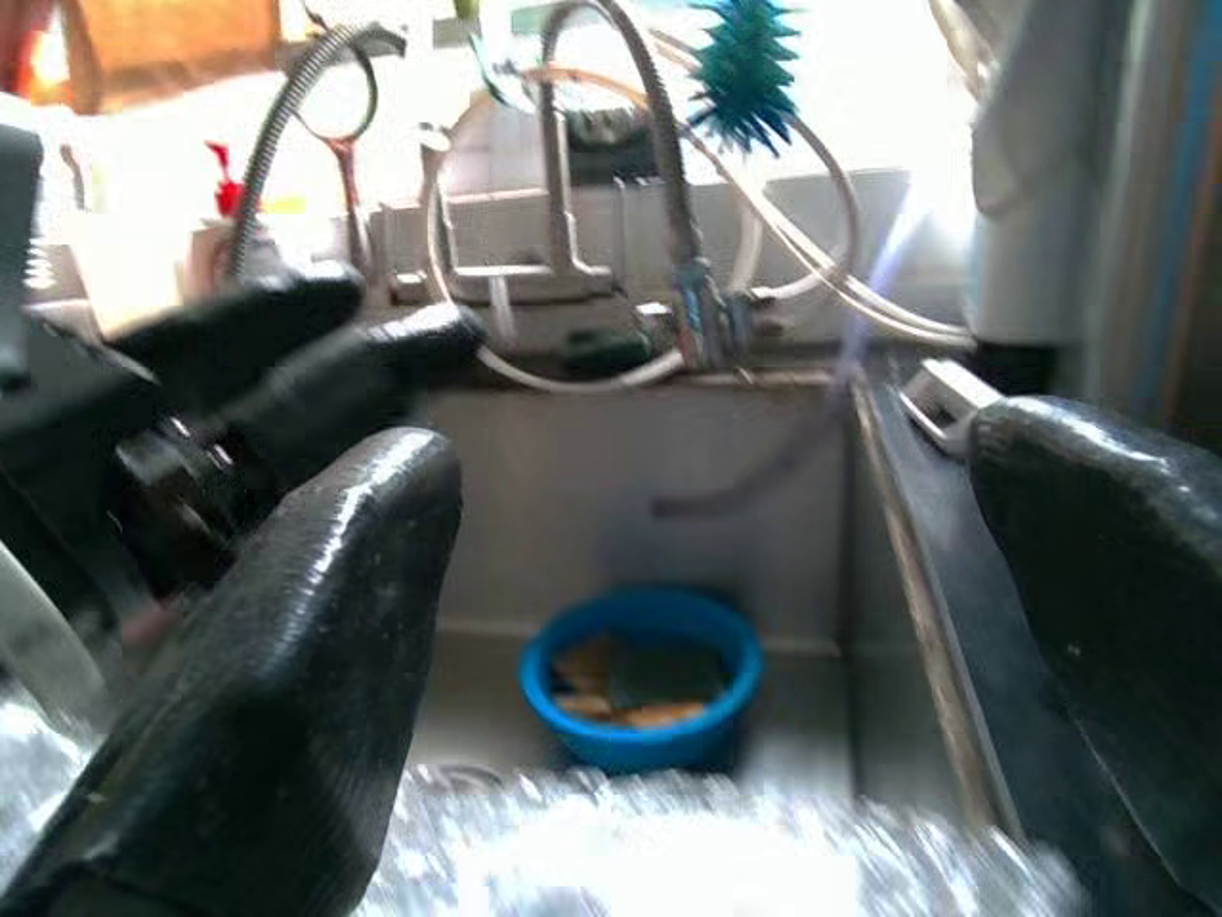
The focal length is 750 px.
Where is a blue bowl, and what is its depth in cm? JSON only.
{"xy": [631, 612], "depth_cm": 58.4}
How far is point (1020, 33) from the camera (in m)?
0.345
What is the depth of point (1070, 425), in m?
0.083
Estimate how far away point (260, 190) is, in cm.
44.5
